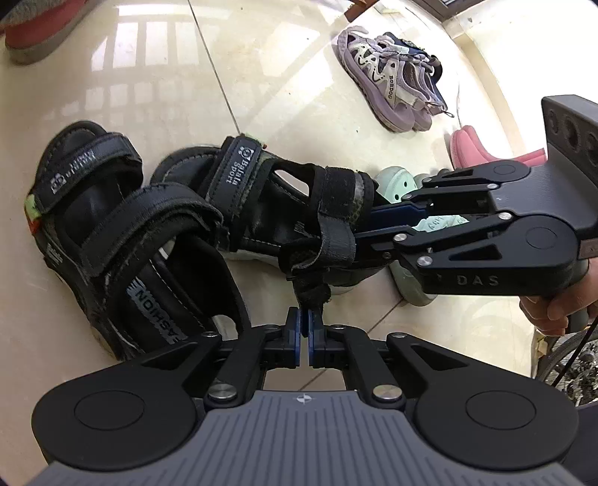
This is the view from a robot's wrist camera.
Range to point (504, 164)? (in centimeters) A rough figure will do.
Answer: 17 cm.
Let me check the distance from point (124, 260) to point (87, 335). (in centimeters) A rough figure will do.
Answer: 10 cm.
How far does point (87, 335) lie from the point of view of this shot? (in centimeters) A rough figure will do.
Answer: 14 cm.
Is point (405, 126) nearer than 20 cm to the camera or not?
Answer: No.
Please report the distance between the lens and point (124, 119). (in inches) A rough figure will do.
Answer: 7 in.
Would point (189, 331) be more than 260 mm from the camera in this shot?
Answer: No.
